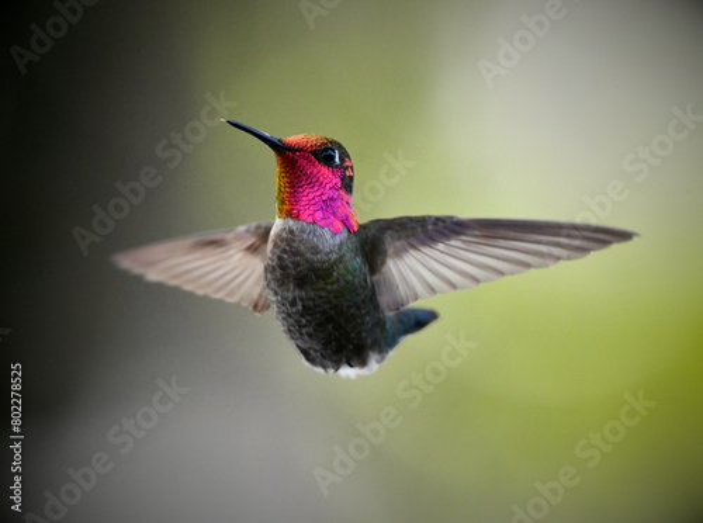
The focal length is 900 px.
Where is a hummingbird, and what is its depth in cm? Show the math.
Pixel: (350, 259)
Opposite edges: (114, 259), (633, 234)
Apparent size = √((633 − 114)² + (259 − 234)²) = 520 px
Physical size ≈ 10.7 cm
Depth = focal length × physical size ÷ apparent size = 900 × 10.7 ÷ 520 = 18.5 cm
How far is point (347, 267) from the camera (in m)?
0.183
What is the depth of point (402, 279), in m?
0.196
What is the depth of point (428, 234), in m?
0.189
